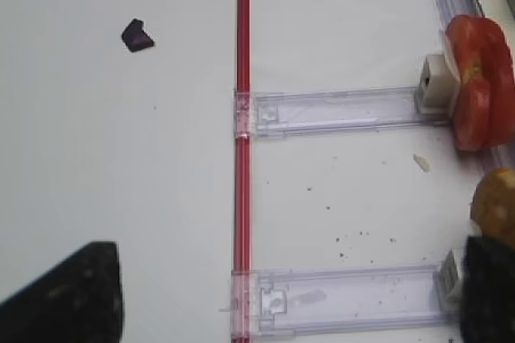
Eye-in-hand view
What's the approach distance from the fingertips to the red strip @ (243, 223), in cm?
21.6 cm
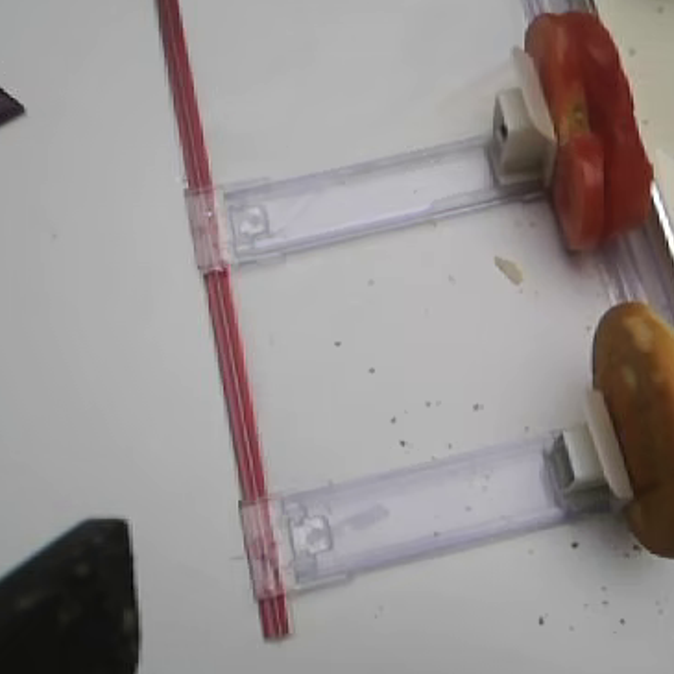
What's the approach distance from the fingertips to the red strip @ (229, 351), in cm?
25.2 cm
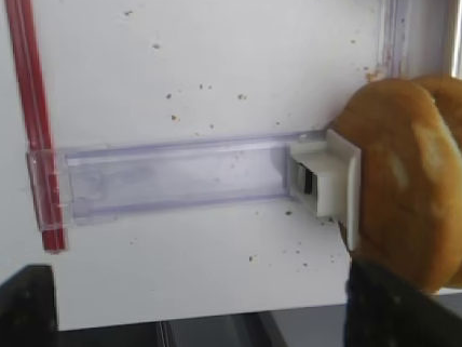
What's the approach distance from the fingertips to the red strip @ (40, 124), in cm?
13.2 cm
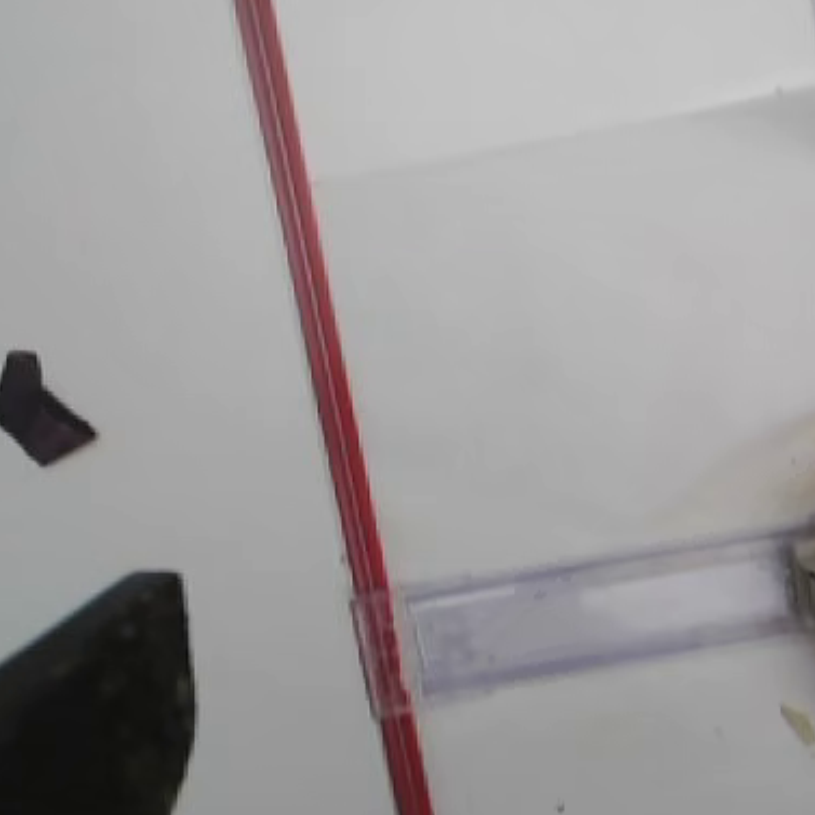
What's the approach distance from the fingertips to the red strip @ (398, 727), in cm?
16.8 cm
